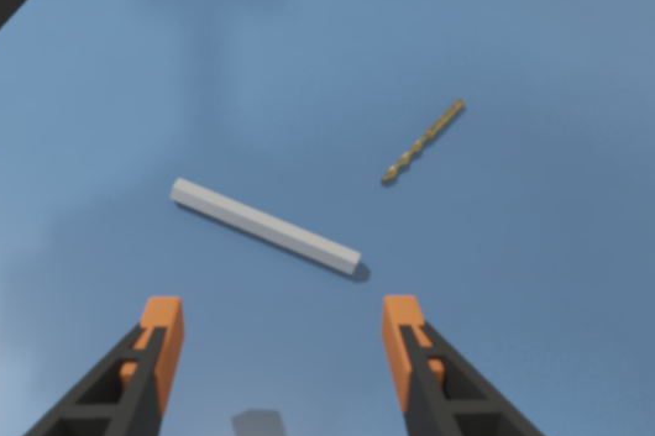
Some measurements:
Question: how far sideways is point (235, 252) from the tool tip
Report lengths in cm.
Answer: Left: 1.6 cm

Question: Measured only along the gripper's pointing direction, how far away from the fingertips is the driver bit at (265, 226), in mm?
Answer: 56 mm

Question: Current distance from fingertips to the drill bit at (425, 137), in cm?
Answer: 12.1 cm

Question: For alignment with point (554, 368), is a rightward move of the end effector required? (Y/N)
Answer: Y

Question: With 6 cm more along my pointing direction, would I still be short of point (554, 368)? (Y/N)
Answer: N

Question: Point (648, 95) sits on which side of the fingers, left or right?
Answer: Right

